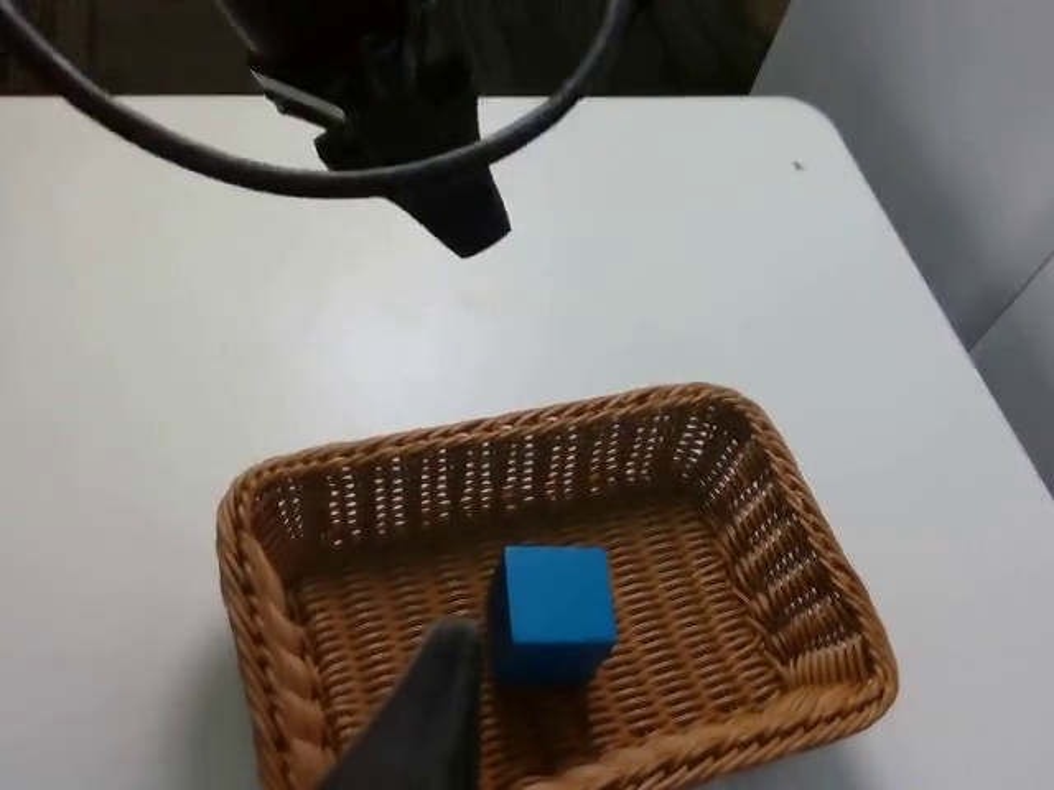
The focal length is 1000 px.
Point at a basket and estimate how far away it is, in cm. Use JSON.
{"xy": [792, 562], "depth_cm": 53.9}
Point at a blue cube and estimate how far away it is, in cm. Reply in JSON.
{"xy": [555, 611], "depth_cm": 46.9}
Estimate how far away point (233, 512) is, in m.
0.456
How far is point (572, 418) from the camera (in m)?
0.533
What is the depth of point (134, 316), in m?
0.586
